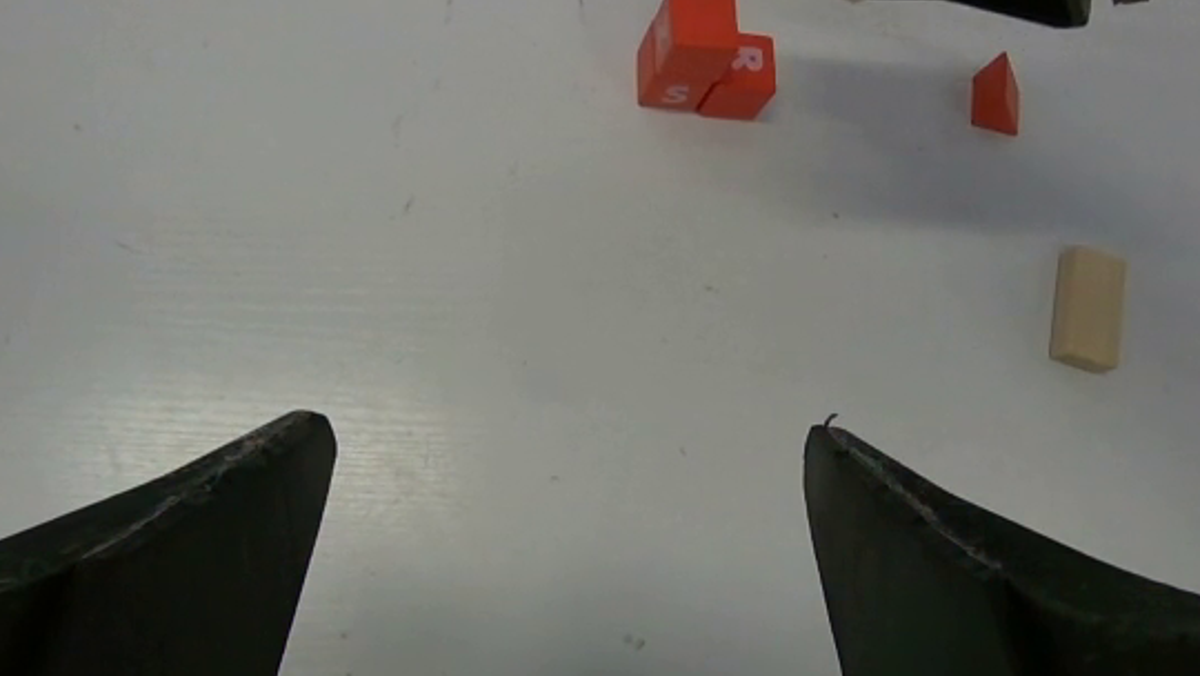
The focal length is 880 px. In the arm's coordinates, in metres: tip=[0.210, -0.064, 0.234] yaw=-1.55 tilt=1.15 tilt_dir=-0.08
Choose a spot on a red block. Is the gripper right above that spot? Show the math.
Red block: at (747, 87)
Where the gripper would land: (465, 516)
Offset right in the image: about 0.117 m
Offset up in the image: about 0.194 m
Image right, in the arm's axes = (cos(yaw), sin(yaw)) = (cos(-1.55), sin(-1.55)) = (0.021, -1.000)
Image up, in the arm's axes = (-sin(yaw), cos(yaw)) = (1.000, 0.021)
Move = offset right * image right + offset up * image up = 0.117 * (0.021, -1.000) + 0.194 * (1.000, 0.021) = (0.196, -0.113) m
Target = tip + move = (0.210, -0.064) + (0.196, -0.113) = (0.406, -0.177) m
Distance to move = sqrt(0.196^2 + (-0.113)^2) = 0.226 m
Lined up (within 0.02 m)? 0.226 >= 0.02, so no
